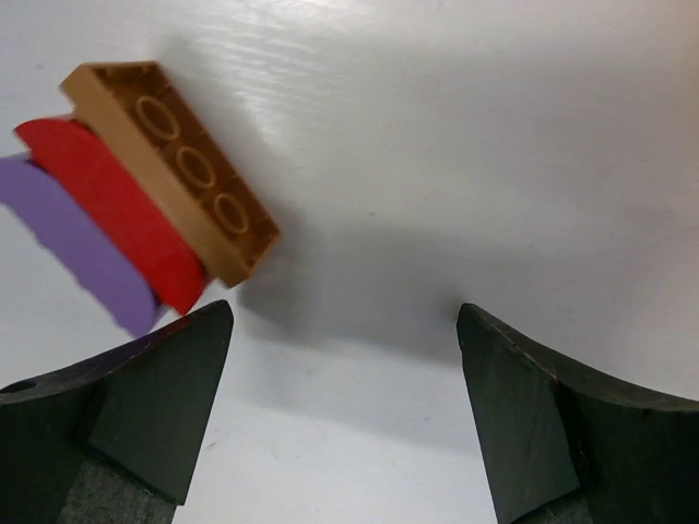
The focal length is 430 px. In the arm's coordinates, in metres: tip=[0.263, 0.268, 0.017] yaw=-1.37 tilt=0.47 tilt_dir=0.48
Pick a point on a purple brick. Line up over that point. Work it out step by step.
Purple brick: at (37, 199)
Where the gripper would land: (345, 305)
Error right in the image ≈ -0.076 m
Error up in the image ≈ 0.046 m
Image right, in the arm's axes = (cos(yaw), sin(yaw)) = (cos(-1.37), sin(-1.37)) = (0.199, -0.980)
Image up, in the arm's axes = (-sin(yaw), cos(yaw)) = (0.980, 0.199)
Move = error right × image right + error up × image up = -0.076 × (0.199, -0.980) + 0.046 × (0.980, 0.199) = (0.030, 0.084) m
Goal = tip + move = (0.263, 0.268) + (0.030, 0.084) = (0.293, 0.352) m
Length of the move = √(0.030² + 0.084²) = 0.089 m
Lined up to begin with (within 0.02 m)? 0.089 ≥ 0.02, so no
